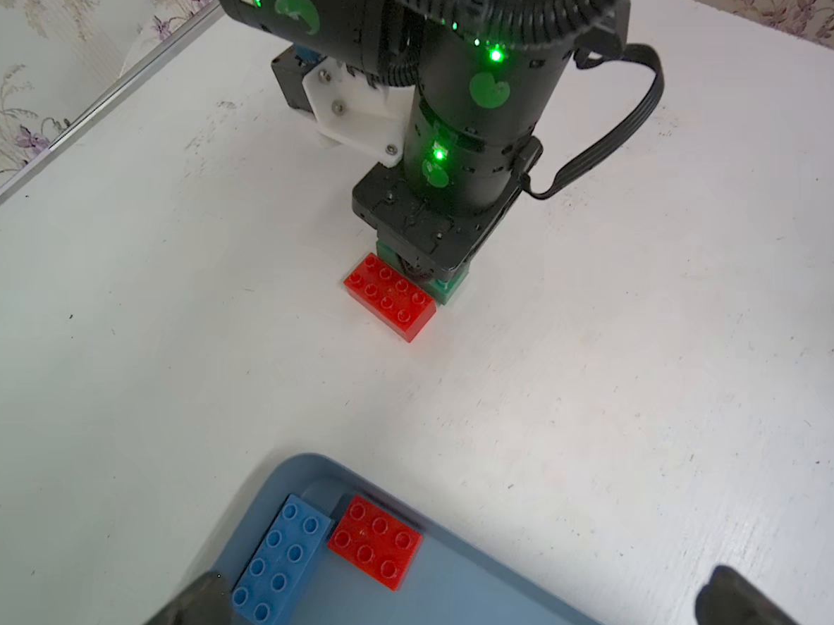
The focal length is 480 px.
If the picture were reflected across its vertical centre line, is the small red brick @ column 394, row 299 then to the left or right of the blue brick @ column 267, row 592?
Left
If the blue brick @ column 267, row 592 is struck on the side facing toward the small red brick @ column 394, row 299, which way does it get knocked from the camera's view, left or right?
Left
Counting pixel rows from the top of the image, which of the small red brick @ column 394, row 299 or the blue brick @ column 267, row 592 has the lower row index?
The small red brick
